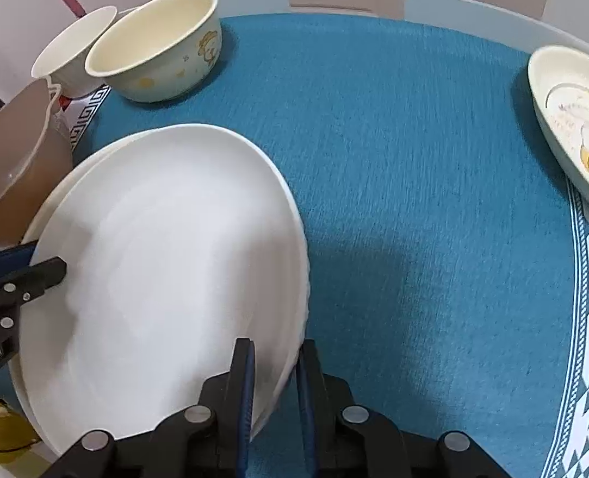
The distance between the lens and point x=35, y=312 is 136 mm.
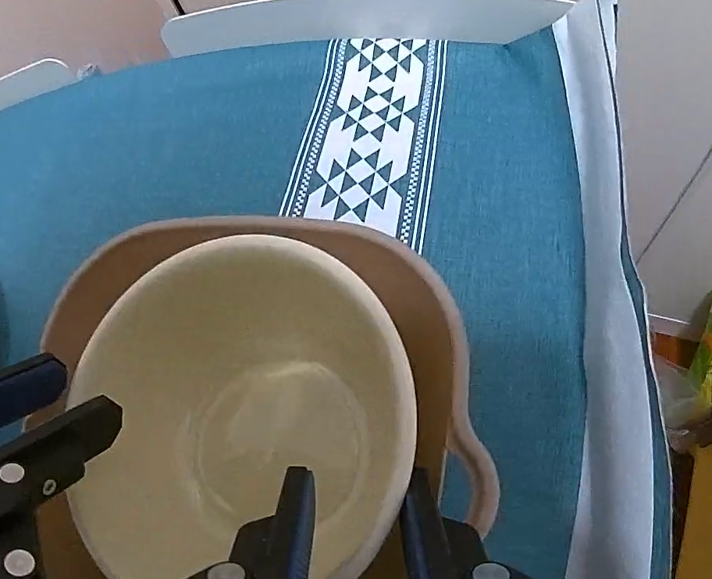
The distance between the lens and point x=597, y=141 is 187 mm.
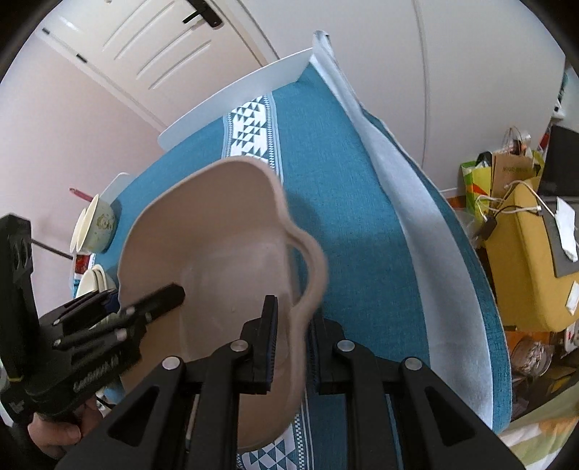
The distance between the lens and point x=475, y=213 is 603 mm.
